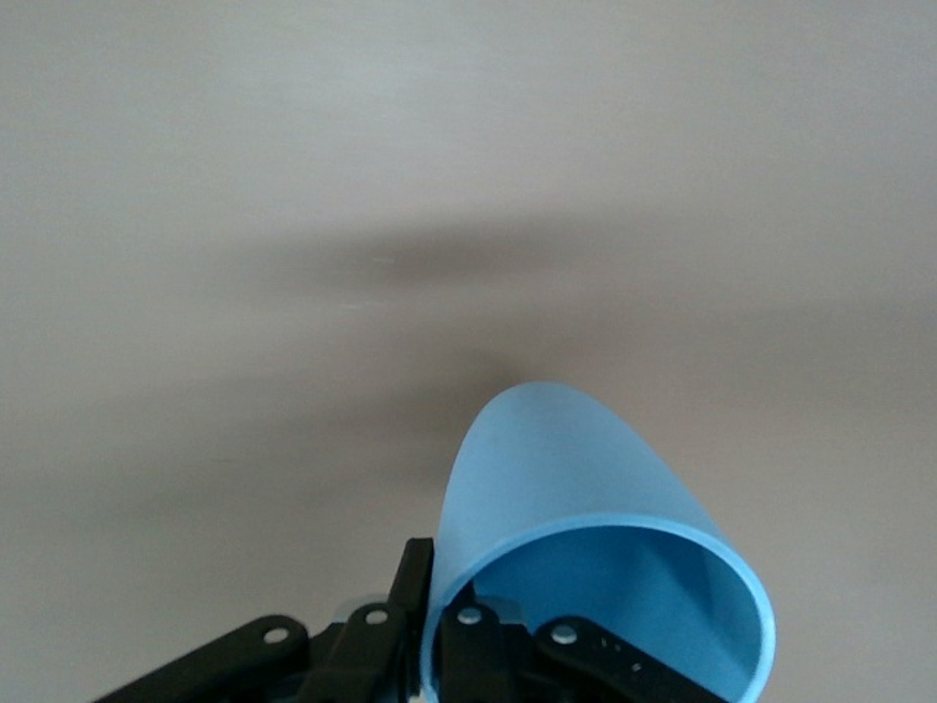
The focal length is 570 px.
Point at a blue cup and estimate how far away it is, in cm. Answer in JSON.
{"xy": [567, 520], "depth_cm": 11.3}
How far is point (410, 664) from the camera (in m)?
0.128
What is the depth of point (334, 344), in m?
0.324
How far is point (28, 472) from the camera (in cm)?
33.4
